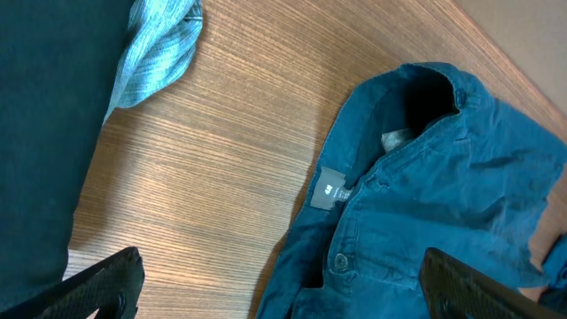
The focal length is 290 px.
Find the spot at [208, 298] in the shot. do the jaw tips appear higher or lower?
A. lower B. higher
B. higher
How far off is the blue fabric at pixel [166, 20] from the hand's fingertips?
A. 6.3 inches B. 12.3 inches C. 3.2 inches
A. 6.3 inches
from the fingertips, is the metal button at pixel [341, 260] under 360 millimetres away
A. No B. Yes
B. Yes
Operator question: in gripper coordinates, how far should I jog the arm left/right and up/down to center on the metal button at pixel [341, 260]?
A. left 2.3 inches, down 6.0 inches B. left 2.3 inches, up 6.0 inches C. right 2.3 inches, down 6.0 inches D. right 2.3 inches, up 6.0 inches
C. right 2.3 inches, down 6.0 inches
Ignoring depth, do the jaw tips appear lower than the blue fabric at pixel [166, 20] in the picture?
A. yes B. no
A. yes
